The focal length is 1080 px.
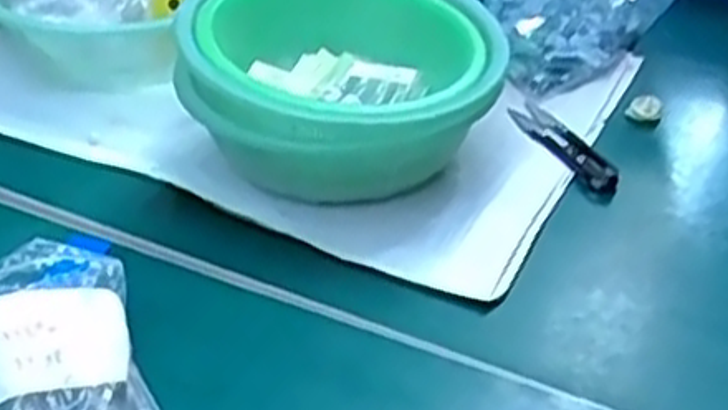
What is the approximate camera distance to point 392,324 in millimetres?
538

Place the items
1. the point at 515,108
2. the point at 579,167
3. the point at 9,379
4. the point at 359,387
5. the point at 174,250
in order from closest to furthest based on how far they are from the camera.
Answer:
the point at 9,379 < the point at 359,387 < the point at 174,250 < the point at 579,167 < the point at 515,108

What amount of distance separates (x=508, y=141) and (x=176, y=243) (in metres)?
0.217

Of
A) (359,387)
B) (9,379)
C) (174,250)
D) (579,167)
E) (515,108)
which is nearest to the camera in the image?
(9,379)

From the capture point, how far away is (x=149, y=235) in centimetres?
60.6

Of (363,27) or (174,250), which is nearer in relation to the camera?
(174,250)

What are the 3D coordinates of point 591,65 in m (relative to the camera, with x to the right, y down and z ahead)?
(0.151, -0.093, 0.731)

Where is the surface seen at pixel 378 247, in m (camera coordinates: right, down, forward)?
(0.007, 0.023, 0.581)

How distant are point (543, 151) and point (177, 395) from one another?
286 millimetres

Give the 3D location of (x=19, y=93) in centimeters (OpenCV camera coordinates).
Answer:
(-22.9, -7.4, 70.6)

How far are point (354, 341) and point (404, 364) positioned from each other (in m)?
0.029

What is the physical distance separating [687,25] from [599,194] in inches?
7.99

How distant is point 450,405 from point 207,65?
0.224 metres

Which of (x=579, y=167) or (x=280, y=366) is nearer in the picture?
(x=280, y=366)

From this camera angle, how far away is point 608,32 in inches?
29.55

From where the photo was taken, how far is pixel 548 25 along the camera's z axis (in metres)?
0.748

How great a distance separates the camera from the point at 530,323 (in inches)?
21.48

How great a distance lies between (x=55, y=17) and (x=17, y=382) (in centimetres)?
30.3

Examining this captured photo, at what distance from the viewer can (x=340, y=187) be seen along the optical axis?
0.602m

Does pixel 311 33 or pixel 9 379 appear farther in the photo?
pixel 311 33

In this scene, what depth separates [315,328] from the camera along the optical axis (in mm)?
537

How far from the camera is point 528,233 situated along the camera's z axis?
590 mm

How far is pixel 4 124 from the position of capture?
688 millimetres
